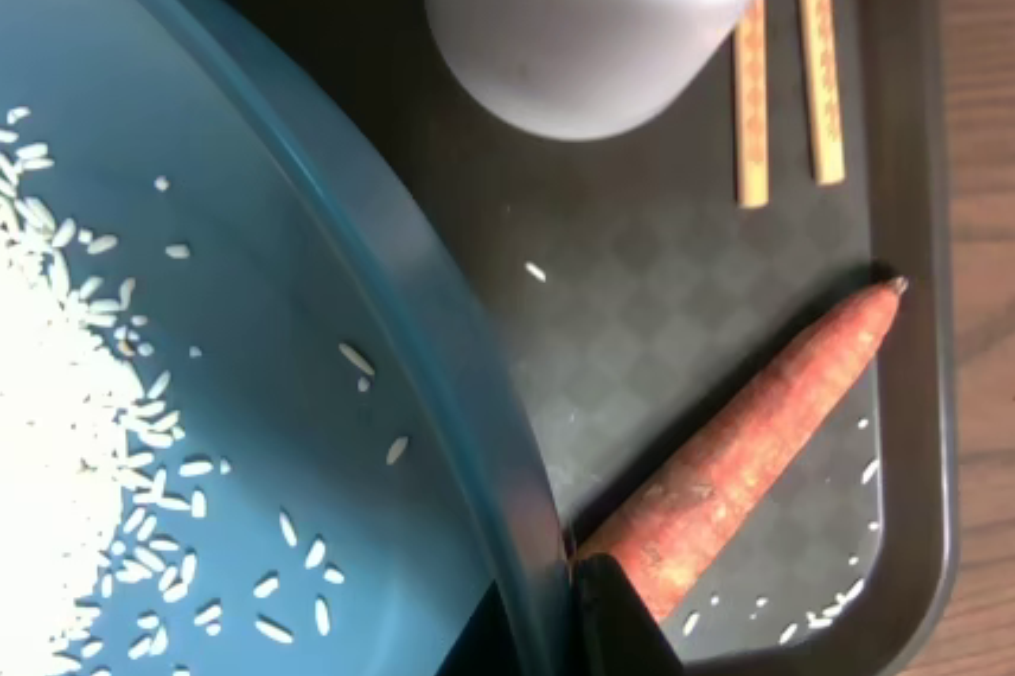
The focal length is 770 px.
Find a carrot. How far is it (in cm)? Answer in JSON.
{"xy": [665, 534], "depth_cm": 19.0}
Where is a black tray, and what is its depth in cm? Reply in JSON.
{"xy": [684, 285], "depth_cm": 20.8}
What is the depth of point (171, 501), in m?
0.136
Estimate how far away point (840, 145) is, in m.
0.204
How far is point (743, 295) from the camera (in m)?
0.210
